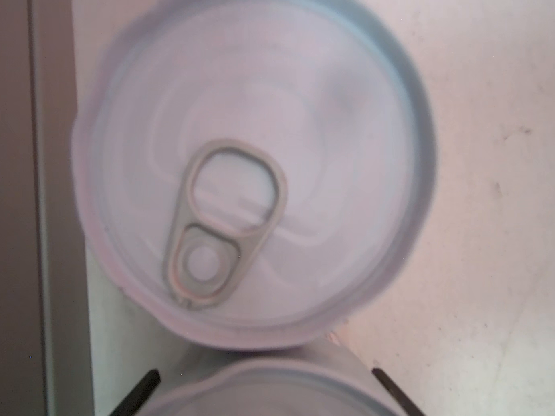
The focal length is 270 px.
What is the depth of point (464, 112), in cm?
11.7
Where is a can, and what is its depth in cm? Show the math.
Location: (253, 159)
Endpoints: (73, 171), (434, 171)
Apparent size = 434 - 73 = 361 px
Actual size ≈ 7.6 cm
Depth = focal length · actual size / apparent size = 270 · 7.6 / 361 = 5.7 cm
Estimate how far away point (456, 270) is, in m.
0.112
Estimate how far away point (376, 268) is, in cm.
5.6
